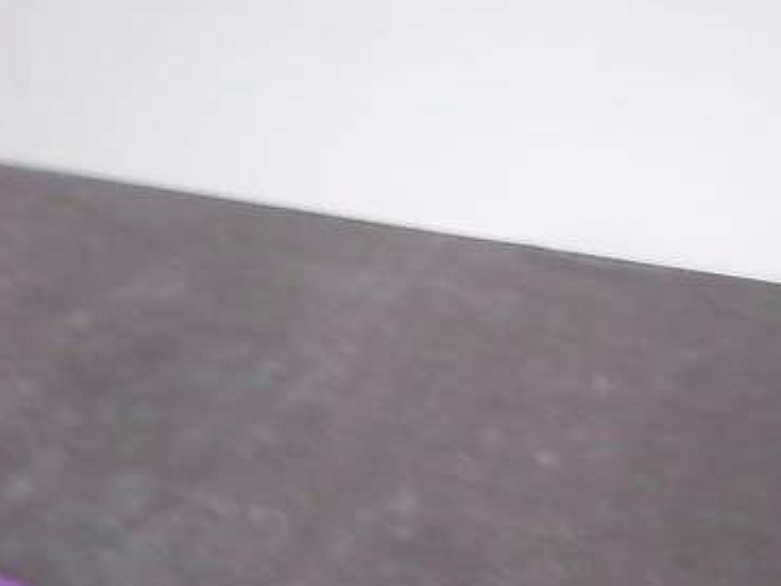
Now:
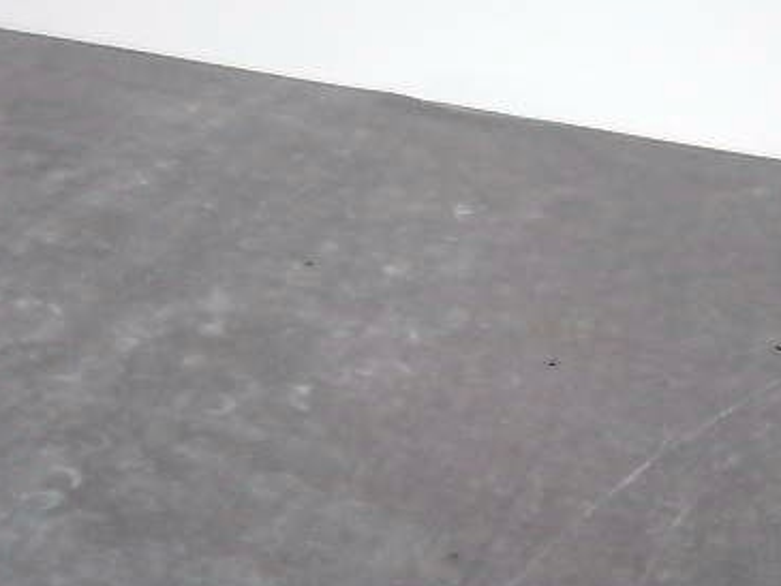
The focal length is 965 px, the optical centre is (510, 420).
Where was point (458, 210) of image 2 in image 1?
[599, 383]
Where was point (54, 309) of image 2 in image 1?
[280, 517]
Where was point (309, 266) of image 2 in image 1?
[475, 458]
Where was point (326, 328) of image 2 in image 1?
[494, 528]
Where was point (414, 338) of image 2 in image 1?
[567, 537]
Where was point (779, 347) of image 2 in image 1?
out of view
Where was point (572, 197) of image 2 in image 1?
[699, 362]
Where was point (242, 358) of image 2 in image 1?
[430, 564]
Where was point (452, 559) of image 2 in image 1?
out of view
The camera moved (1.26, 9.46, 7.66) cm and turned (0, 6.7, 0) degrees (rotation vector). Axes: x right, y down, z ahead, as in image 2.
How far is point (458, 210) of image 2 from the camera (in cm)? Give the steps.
In image 1: (599, 383)
Lens distortion: small
Without the rotation = (599, 383) rotated by (0, -6.7, 0) degrees = (486, 383)
Disparity in y = 383 - 210 = 173 px
Pixels from centre = 383 - 420 = -37 px
Depth = (focal length * move down - pixels from centre * move ahead) / disparity = (965 * 9.46 - (-37) * 7.66) / 173 = (9128.9 - (-283.42)) / 173 = 9412.32 / 173 = 54.4 cm
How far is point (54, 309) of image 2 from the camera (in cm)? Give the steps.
In image 1: (280, 517)
Lens distortion: small
Without the rotation = (280, 517) rotated by (0, -6.7, 0) degrees = (157, 520)
Disparity in y = 520 - 309 = 211 px
Pixels from centre = 520 - 420 = 100 px
Depth = (focal length * move down - pixels from centre * move ahead) / disparity = (965 * 9.46 - 100 * 7.66) / 211 = (9128.9 - 766) / 211 = 8362.9 / 211 = 39.6 cm
